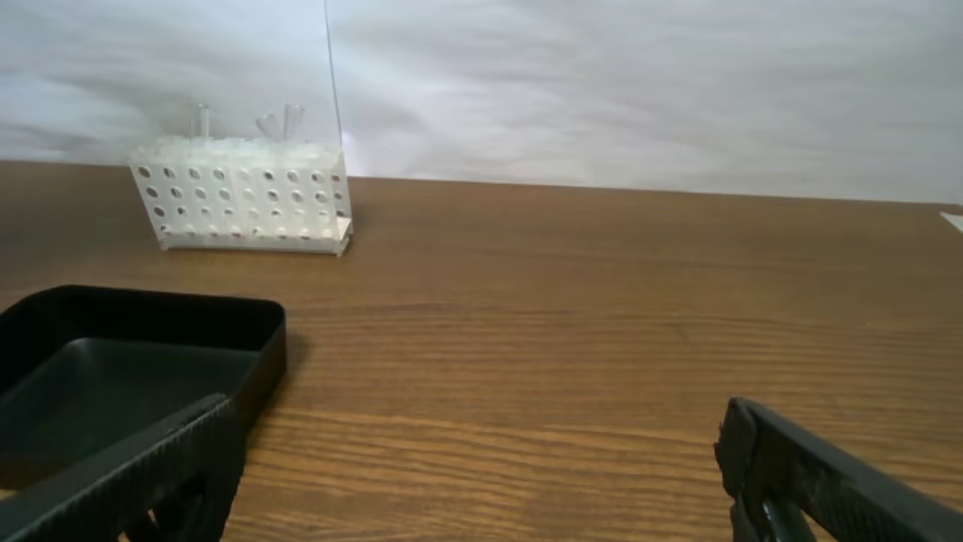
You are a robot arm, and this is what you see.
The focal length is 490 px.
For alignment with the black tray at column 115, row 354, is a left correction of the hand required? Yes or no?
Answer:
Yes.
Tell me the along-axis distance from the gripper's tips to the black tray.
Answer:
0.202 meters.
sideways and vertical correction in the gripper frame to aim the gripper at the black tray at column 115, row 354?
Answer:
0.264 meters to the left and 0.141 meters down.
